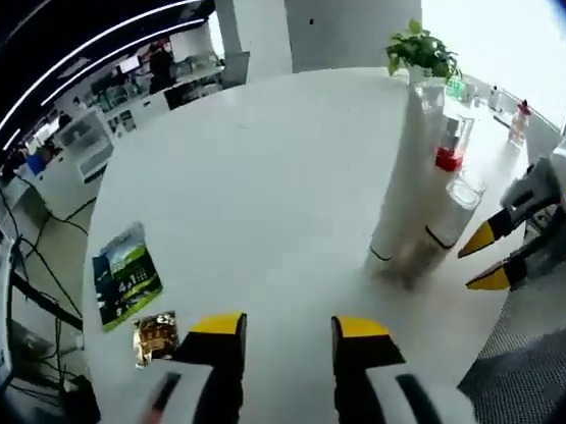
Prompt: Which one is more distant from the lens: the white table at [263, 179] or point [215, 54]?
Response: point [215, 54]

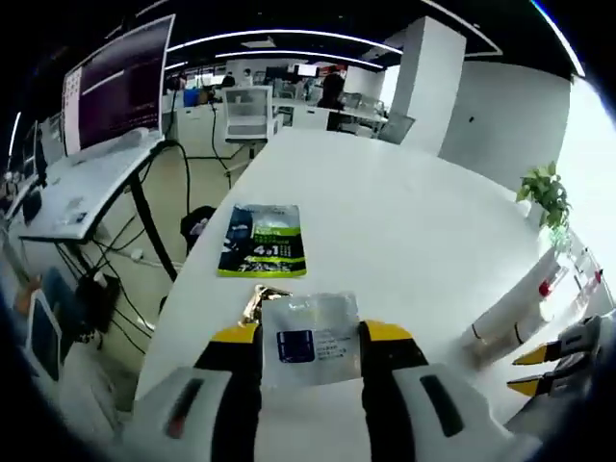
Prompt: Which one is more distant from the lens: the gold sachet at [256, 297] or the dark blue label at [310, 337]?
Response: the gold sachet

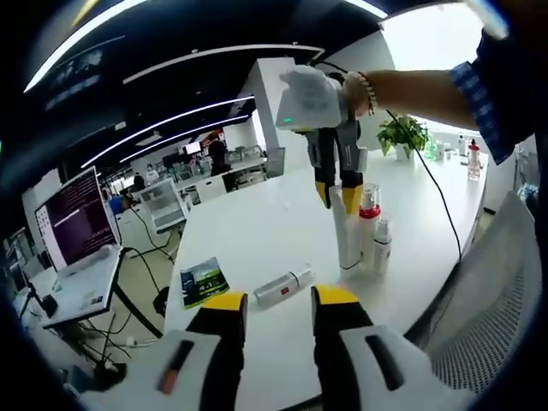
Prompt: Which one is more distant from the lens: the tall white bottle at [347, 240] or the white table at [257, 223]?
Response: the white table

